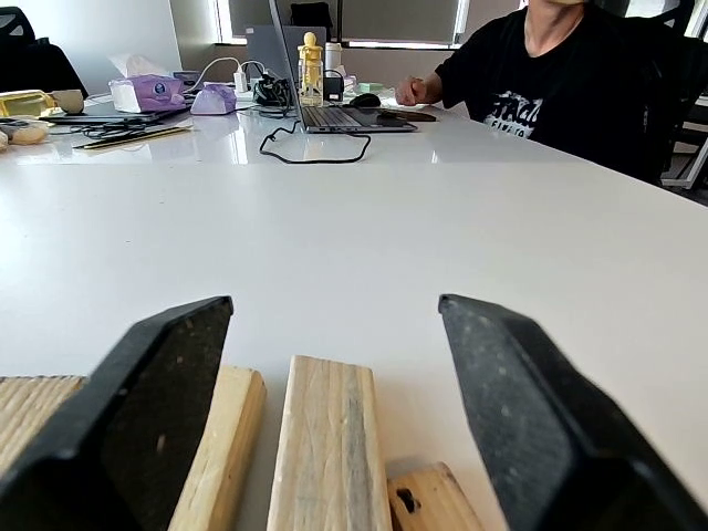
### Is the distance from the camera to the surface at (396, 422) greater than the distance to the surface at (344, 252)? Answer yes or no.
no

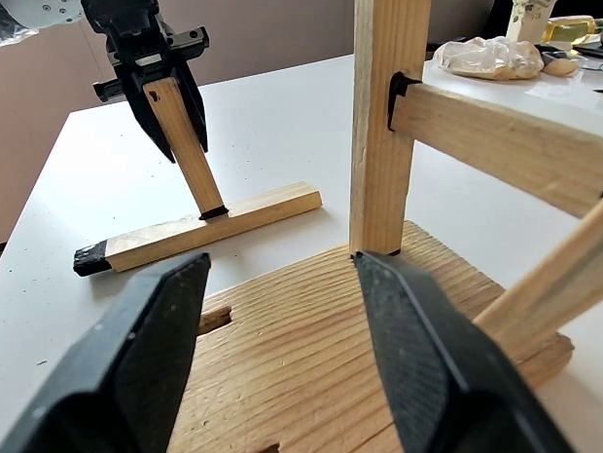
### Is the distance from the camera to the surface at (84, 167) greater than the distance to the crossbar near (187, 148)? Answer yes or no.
yes

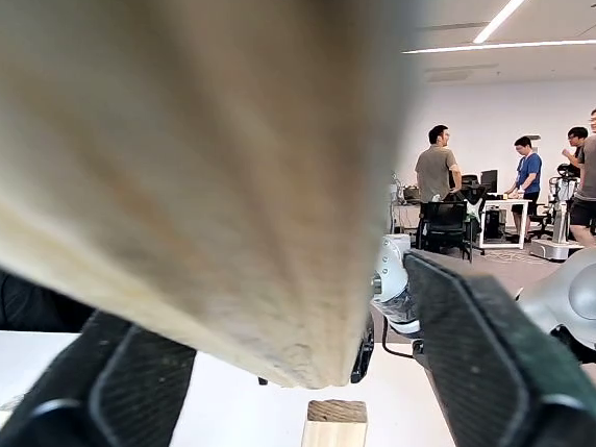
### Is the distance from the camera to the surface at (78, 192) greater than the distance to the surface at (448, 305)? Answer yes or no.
no

